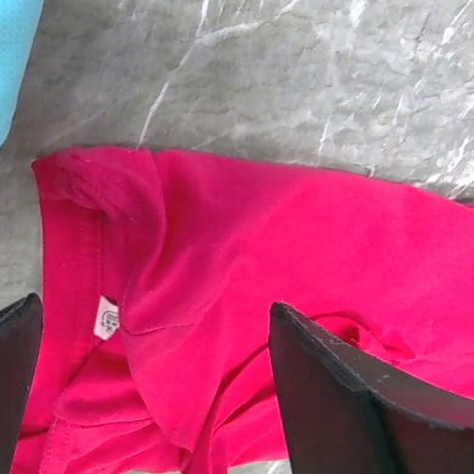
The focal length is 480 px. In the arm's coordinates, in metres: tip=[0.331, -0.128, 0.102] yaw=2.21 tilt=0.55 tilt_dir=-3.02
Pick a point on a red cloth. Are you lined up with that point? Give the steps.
Red cloth: pixel (448, 288)
Spot straight below the gripper: (113, 229)
Offset right in the image: about 0.210 m
Offset up in the image: about -0.063 m
Image right, in the arm's axes = (cos(yaw), sin(yaw)) = (cos(2.21), sin(2.21)) = (-0.597, 0.803)
Image up, in the arm's axes = (-sin(yaw), cos(yaw)) = (-0.803, -0.597)
Move = offset right * image right + offset up * image up = 0.210 * (-0.597, 0.803) + (-0.063) * (-0.803, -0.597) = (-0.075, 0.206) m
Target = tip + move = (0.331, -0.128) + (-0.075, 0.206) = (0.256, 0.078) m
Length of the move = sqrt((-0.075)^2 + 0.206^2) = 0.219 m
Lined up (within 0.02 m)? 0.219 >= 0.02, so no
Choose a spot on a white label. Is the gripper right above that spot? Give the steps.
White label: pixel (108, 319)
Spot straight below the gripper: (113, 229)
Offset right in the image: about -0.004 m
Offset up in the image: about -0.052 m
Image right, in the arm's axes = (cos(yaw), sin(yaw)) = (cos(2.21), sin(2.21)) = (-0.597, 0.803)
Image up, in the arm's axes = (-sin(yaw), cos(yaw)) = (-0.803, -0.597)
Move = offset right * image right + offset up * image up = -0.004 * (-0.597, 0.803) + (-0.052) * (-0.803, -0.597) = (0.044, 0.028) m
Target = tip + move = (0.331, -0.128) + (0.044, 0.028) = (0.375, -0.100) m
Length of the move = sqrt(0.044^2 + 0.028^2) = 0.052 m
Lined up (within 0.02 m)? 0.052 >= 0.02, so no
